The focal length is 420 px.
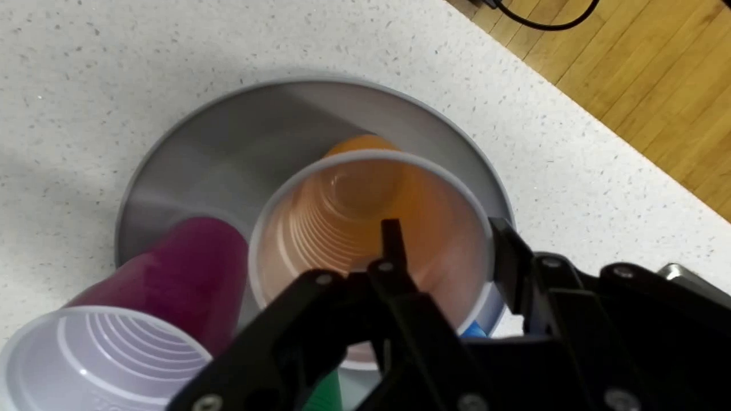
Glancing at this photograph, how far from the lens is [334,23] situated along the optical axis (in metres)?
0.235

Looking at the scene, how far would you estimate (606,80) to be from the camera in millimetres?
1112

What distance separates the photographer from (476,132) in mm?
264

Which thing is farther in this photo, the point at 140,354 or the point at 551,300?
the point at 140,354

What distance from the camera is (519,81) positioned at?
25.4 cm

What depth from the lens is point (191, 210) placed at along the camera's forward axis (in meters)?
0.268

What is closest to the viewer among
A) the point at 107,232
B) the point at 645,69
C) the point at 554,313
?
the point at 554,313

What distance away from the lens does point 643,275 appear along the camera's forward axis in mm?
119

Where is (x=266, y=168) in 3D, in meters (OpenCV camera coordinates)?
(-0.064, -0.020, 0.261)

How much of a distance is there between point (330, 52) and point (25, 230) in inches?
9.05

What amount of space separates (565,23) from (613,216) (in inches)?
37.76

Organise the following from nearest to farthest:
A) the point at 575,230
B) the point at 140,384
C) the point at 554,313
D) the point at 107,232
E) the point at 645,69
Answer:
the point at 554,313, the point at 140,384, the point at 107,232, the point at 575,230, the point at 645,69

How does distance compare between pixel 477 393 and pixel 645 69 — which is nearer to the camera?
pixel 477 393

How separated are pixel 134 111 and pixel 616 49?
1.193 meters

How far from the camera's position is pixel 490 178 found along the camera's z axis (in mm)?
266

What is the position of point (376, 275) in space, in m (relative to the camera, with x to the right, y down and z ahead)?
(0.002, 0.022, 0.120)

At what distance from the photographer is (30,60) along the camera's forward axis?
0.233 m

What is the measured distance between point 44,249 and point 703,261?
46.9cm

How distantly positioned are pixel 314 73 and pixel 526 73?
12.7 cm

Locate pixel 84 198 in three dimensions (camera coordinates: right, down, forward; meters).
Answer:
(-0.182, -0.001, 0.266)

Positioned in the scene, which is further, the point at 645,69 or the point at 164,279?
the point at 645,69

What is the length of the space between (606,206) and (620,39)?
1.009 metres

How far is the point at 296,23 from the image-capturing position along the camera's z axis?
23.4 centimetres
